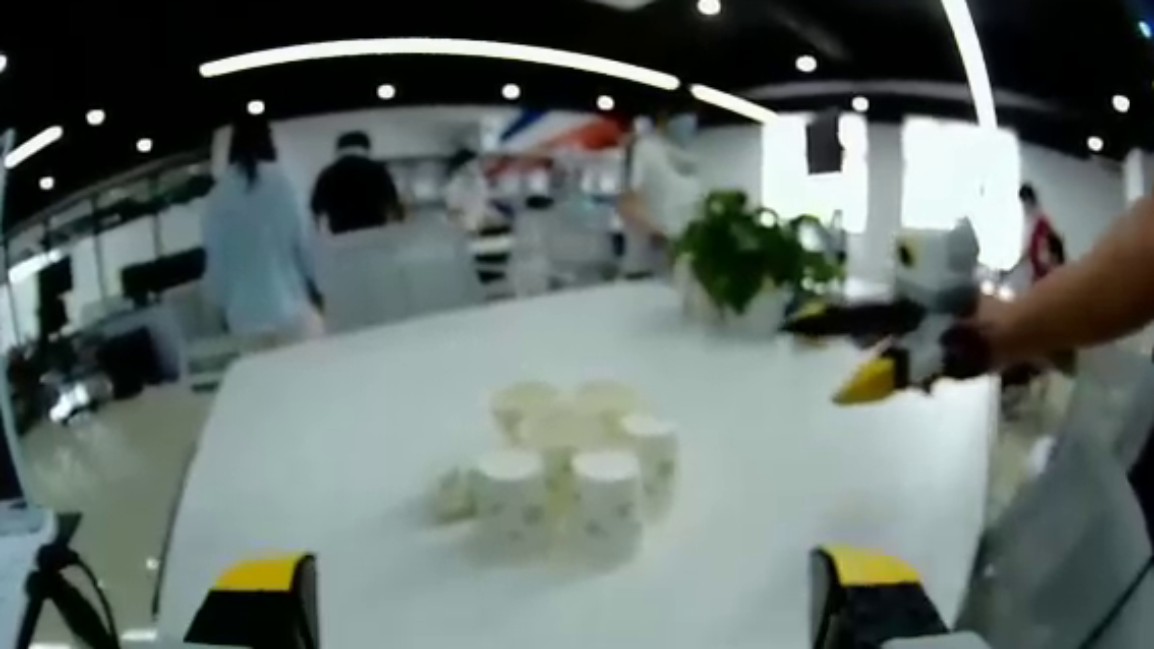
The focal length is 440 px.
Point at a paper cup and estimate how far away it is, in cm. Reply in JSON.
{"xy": [505, 477], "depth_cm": 30.6}
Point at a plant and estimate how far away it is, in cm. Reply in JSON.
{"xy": [741, 249], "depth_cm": 74.8}
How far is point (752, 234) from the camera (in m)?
0.748
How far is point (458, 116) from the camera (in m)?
4.565
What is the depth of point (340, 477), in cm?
44.0
